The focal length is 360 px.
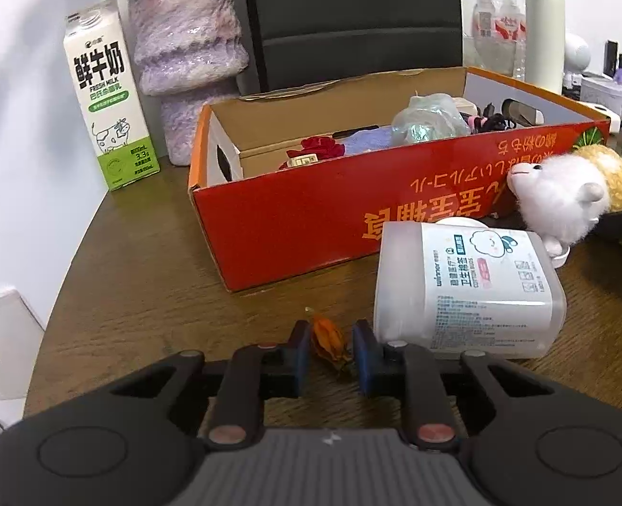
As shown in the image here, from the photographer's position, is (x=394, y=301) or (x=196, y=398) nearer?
(x=196, y=398)

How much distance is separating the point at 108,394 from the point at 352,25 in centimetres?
41.8

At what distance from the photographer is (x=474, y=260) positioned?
0.471 feet

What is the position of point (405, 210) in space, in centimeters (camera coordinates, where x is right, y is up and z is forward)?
(5.6, 2.5, 20.6)

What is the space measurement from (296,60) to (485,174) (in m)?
0.262

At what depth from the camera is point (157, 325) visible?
20.4 cm

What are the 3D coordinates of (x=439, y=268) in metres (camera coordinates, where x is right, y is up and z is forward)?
(0.053, -0.007, 0.141)

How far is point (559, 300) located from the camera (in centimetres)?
11.9

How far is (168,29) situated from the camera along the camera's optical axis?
294mm

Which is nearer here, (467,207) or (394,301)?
(394,301)

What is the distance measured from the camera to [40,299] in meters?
0.567

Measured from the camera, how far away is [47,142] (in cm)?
42.2

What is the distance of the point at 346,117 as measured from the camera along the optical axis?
0.394 metres

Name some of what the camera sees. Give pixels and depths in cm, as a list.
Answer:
- cotton swab jar (470,291): 13.0 cm
- small dried orange flower bud (330,341): 16.3 cm
- milk carton (108,95): 33.6 cm
- purple vase (189,52): 31.4 cm
- red cardboard box (289,229): 19.4 cm

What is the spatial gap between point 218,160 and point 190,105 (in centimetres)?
14.7

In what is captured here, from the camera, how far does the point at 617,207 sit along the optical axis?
6.48 inches

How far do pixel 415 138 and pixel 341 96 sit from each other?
0.163m

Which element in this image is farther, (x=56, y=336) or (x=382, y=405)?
(x=56, y=336)
